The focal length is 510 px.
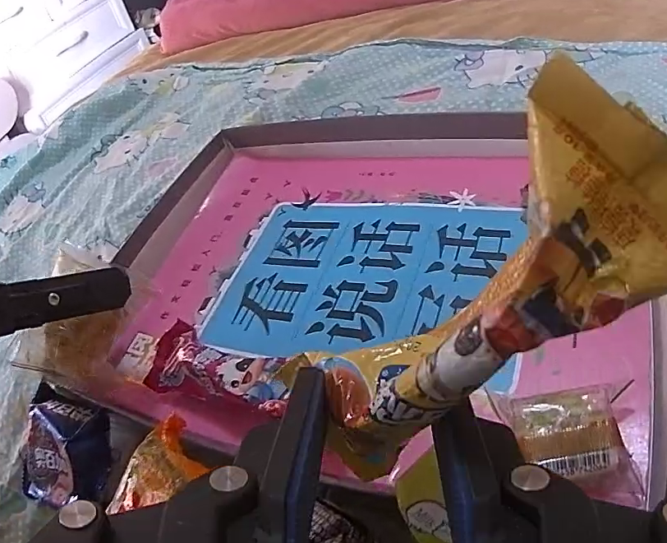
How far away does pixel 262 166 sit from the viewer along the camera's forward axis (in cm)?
36.6

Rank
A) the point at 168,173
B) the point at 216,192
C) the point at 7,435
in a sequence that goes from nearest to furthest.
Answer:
the point at 7,435 → the point at 216,192 → the point at 168,173

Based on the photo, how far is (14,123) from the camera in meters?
1.16

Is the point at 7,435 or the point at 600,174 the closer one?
the point at 600,174

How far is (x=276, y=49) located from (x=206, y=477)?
568 millimetres

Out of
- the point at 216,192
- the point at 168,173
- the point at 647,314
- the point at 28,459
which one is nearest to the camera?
the point at 647,314

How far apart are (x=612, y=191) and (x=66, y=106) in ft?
5.22

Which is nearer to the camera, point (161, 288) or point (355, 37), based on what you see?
point (161, 288)

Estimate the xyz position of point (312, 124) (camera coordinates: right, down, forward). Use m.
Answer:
(-0.016, -0.102, 0.342)

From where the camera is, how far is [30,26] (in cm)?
116.6

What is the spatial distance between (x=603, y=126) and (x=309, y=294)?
0.708 ft

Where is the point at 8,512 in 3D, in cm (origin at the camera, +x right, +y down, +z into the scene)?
(-19.1, 13.9, 22.4)

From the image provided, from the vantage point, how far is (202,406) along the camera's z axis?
0.737 feet

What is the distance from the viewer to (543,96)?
0.207ft

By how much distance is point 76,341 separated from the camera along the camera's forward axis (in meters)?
0.22

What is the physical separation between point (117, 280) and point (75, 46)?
4.859 ft

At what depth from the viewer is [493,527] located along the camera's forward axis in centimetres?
6.8

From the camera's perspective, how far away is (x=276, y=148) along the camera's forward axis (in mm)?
364

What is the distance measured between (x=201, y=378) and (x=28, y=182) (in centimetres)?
44.3

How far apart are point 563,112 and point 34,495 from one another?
0.29 meters

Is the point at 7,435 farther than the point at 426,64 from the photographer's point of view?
No

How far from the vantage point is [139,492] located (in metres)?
0.17

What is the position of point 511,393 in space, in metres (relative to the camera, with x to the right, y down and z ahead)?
(0.071, 0.050, 0.192)
